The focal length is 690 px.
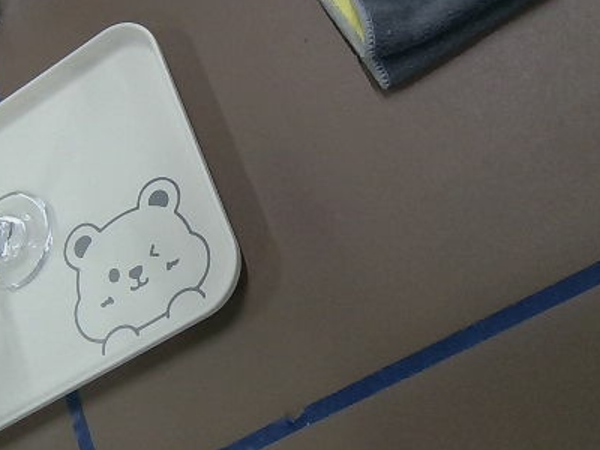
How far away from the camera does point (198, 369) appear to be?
1.323ft

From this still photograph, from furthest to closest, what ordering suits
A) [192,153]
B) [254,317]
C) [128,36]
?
[128,36] > [192,153] > [254,317]

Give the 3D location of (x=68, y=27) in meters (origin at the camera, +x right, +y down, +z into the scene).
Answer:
(-0.173, -0.147, 0.515)

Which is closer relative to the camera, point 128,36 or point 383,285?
point 383,285

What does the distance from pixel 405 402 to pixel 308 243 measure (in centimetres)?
10.3

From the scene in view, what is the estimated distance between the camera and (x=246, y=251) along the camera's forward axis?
0.411m

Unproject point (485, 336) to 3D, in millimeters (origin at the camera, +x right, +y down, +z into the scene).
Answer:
(93, 56, 348)

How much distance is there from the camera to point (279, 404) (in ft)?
1.245

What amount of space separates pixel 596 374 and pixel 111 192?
0.308 metres

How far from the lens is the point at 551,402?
12.97 inches

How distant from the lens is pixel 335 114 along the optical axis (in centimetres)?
41.2

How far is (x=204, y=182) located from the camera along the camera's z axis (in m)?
0.432

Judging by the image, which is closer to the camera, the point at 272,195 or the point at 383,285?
the point at 383,285

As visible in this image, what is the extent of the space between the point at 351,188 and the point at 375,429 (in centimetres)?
13.2

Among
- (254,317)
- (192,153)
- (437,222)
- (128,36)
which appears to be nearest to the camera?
(437,222)

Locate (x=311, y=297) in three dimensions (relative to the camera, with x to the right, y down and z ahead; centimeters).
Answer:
(0.6, 4.1, 38.8)

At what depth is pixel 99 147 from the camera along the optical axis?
1.548ft

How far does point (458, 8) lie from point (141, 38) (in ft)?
0.718

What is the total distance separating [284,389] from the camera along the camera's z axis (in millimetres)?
381

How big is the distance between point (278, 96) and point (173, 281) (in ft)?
0.429

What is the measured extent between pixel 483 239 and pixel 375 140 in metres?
0.085

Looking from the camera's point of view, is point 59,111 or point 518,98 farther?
point 59,111

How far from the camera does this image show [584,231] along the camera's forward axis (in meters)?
0.342
